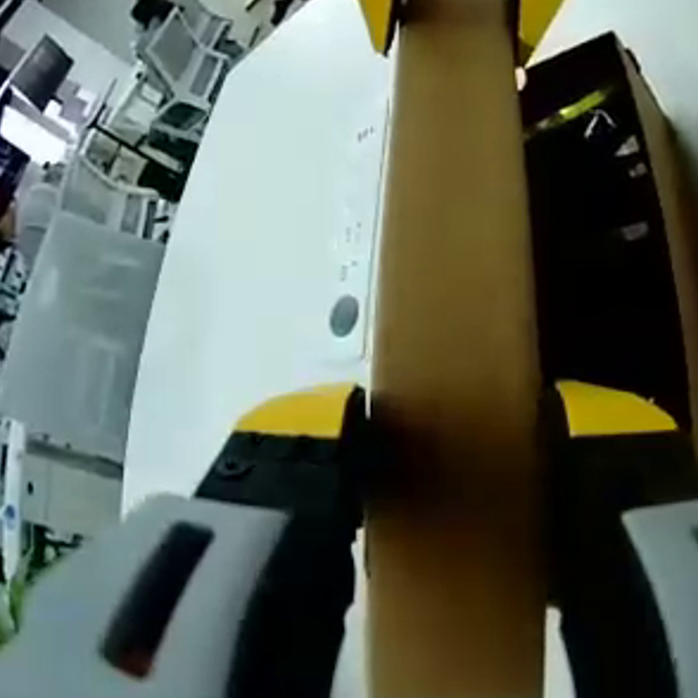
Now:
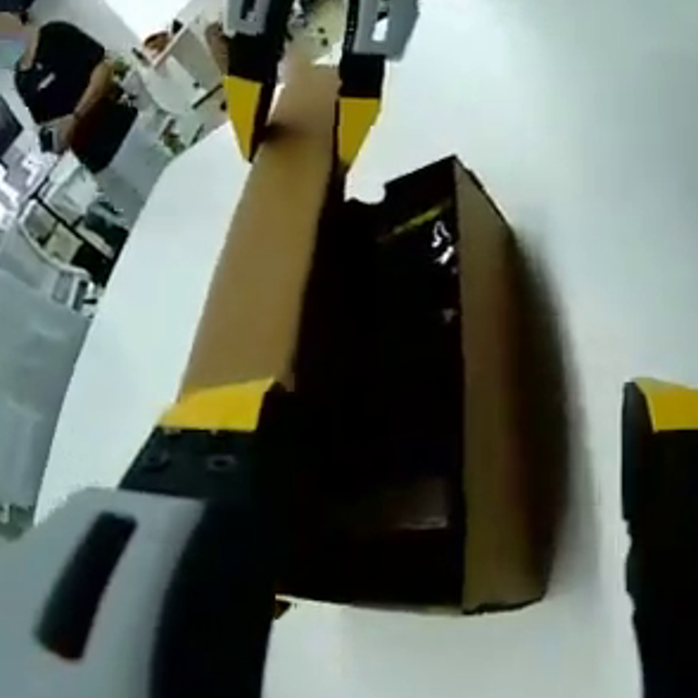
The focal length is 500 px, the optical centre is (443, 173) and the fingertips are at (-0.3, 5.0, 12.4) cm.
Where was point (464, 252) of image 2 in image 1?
[650, 147]
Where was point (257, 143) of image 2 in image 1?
[394, 25]
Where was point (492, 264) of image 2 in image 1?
[666, 163]
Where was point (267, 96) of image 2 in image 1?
out of view
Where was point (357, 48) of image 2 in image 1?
out of view
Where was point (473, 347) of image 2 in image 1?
[676, 263]
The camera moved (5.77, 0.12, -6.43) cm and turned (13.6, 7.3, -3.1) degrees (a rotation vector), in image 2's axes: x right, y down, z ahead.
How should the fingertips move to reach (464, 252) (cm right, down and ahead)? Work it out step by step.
Same point in image 1: (650, 147)
Lens distortion: too large to triangulate
Estimated depth ≈ 30.2 cm
Right of the camera = (x - centre x) × depth / focal length = (464 - 443) × 30.2 / 500 = 1.3 cm
Down from the camera = (y - centre y) × depth / focal length = (252 - 173) × 30.2 / 500 = 4.8 cm
From the fingertips = (right, down, depth) - fingertips = (1.3, 4.8, 30.2) - (-0.3, 5.0, 12.4) = (1.6, -0.2, 17.8) cm
Between the fingers? no
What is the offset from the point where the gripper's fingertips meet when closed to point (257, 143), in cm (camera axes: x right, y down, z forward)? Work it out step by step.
Same point in image 1: (394, 25)
Lens distortion: too large to triangulate
Estimated depth ≈ 25.6 cm
Right of the camera ≈ -10.0 cm
Down from the camera ≈ -1.6 cm
From the fingertips = (right, down, depth) - fingertips = (-10.0, -1.6, 25.6) - (-0.3, 5.0, 12.4) = (-9.7, -6.6, 13.2) cm
Between the fingers? no
